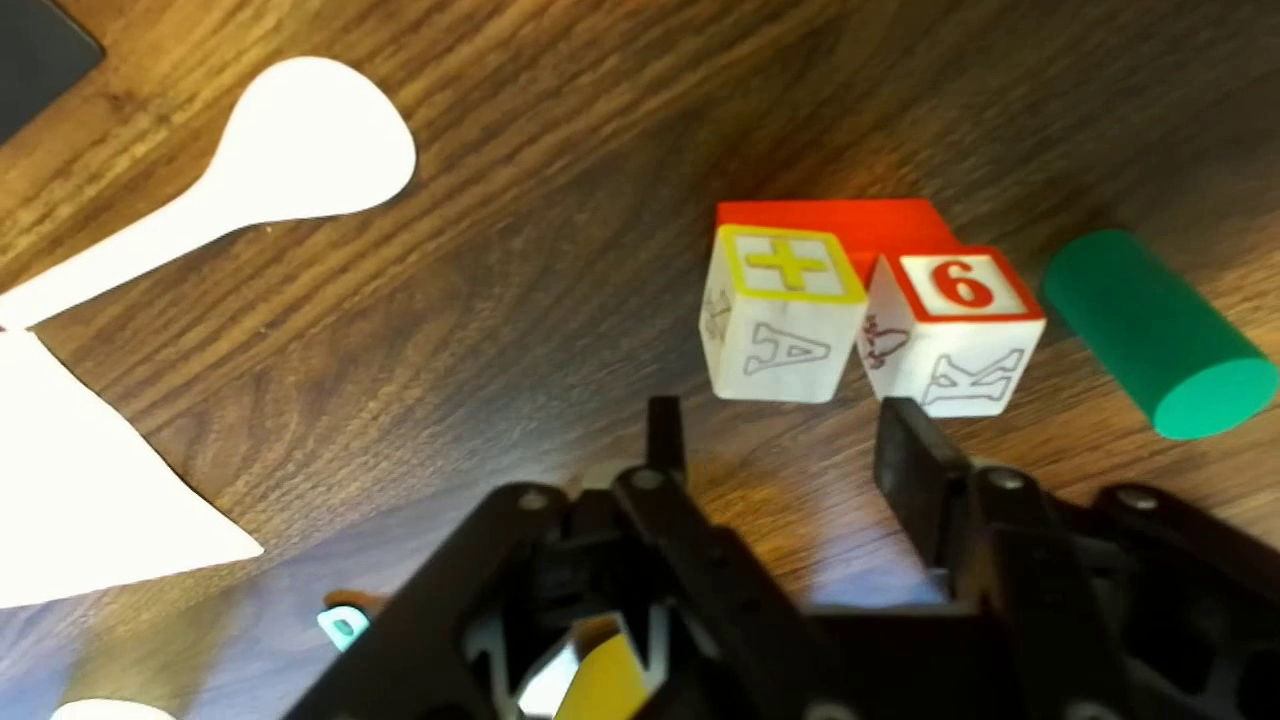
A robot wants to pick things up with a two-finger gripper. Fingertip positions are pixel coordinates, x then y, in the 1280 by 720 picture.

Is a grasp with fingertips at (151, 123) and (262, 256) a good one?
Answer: Yes

